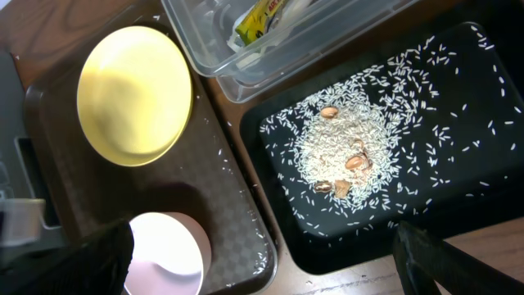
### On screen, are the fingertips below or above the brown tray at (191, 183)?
below

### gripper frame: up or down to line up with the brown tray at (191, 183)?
down

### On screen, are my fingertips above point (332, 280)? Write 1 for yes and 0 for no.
1

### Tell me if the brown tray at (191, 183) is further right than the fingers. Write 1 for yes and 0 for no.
0

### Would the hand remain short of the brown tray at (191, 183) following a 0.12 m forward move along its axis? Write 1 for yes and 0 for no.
1

